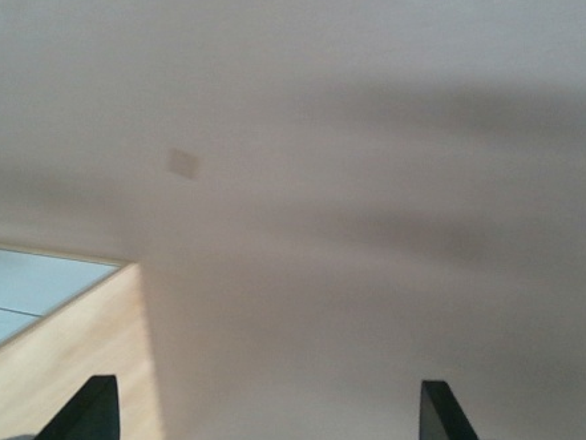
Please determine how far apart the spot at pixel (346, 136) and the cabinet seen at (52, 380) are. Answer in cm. The distance from the spot at pixel (346, 136) to the cabinet seen at (52, 380) is 32.3 cm.
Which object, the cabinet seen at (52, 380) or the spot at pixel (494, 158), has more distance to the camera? Of the cabinet seen at (52, 380) and the spot at pixel (494, 158), the one sitting further away is the cabinet seen at (52, 380).
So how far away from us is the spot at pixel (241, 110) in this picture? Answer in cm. Seen from the camera, the spot at pixel (241, 110) lies at a depth of 42.8 cm.
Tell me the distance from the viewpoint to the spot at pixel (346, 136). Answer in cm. The camera is separated from the spot at pixel (346, 136) by 40.3 cm.
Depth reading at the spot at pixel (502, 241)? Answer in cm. The camera sees the spot at pixel (502, 241) at a depth of 38.7 cm.
